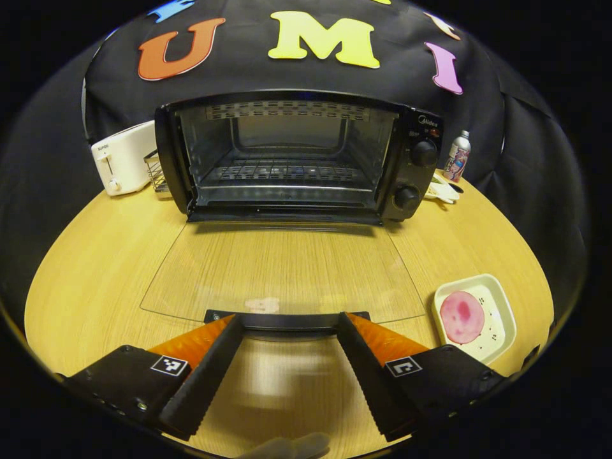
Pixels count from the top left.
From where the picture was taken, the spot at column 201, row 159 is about 9.1 inches away.
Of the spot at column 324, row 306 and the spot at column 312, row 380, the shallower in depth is the spot at column 312, row 380.
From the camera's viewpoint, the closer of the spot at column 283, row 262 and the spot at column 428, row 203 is the spot at column 283, row 262.
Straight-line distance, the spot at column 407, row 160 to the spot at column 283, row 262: 7.5 inches.
